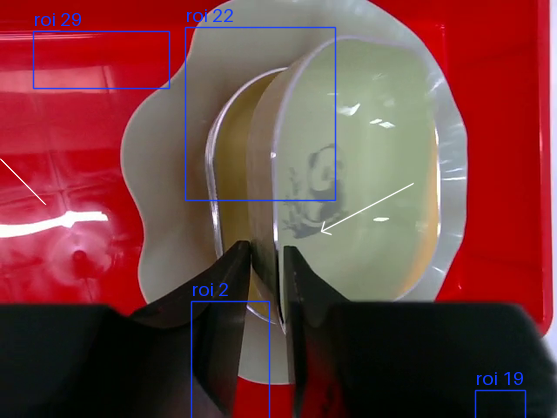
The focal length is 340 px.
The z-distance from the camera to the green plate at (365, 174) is 22.2 centimetres.
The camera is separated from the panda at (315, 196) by 21.3 centimetres.
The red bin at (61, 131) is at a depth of 19.5 centimetres.
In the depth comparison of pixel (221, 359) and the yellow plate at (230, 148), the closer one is pixel (221, 359).
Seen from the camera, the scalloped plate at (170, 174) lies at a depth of 16.4 centimetres.
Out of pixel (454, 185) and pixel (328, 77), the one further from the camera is pixel (454, 185).
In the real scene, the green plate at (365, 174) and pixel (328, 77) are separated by 7.0 centimetres, point to point.
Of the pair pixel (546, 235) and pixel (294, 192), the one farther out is pixel (546, 235).
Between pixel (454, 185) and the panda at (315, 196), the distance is 10.5 centimetres.
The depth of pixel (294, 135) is 19.3 centimetres.
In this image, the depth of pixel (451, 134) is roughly 23.0 centimetres.
